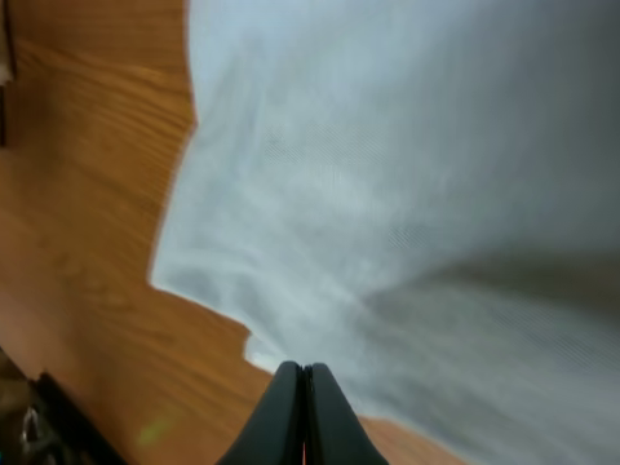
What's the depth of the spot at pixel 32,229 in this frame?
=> Approximately 0.371 m.
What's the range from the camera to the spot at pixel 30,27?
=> Its depth is about 0.269 m.
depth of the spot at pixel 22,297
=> About 0.450 m from the camera.
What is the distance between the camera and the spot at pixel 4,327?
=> Roughly 0.533 m.
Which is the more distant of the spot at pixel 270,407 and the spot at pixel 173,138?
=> The spot at pixel 173,138 is more distant.
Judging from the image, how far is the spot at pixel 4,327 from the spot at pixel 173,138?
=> roughly 0.488 m
